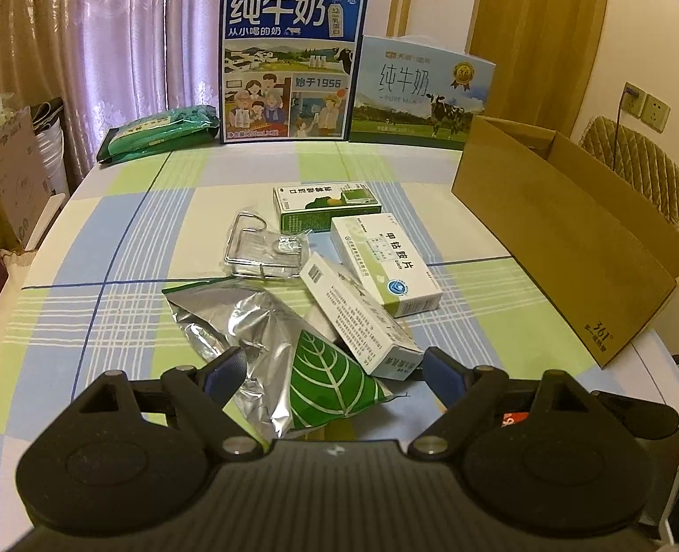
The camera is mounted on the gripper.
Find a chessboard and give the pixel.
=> I don't see a chessboard.
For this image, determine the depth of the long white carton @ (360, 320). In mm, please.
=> The camera is 215 mm from the long white carton @ (360, 320).
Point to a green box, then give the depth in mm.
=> (325, 206), 346 mm
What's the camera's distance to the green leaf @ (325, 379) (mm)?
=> 179 mm or so.
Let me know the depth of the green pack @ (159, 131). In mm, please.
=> 443 mm or so.
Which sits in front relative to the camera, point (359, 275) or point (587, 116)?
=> Going with point (359, 275).
